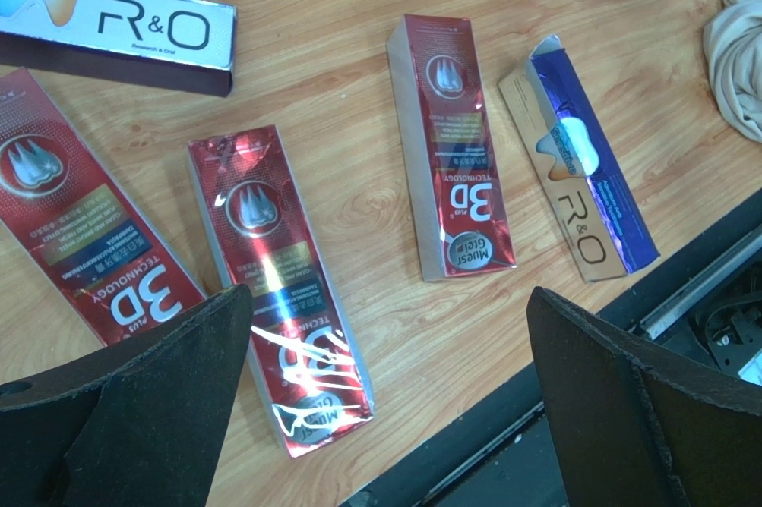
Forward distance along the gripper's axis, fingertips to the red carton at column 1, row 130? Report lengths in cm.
about 12.7 cm

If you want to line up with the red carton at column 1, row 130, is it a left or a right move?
left

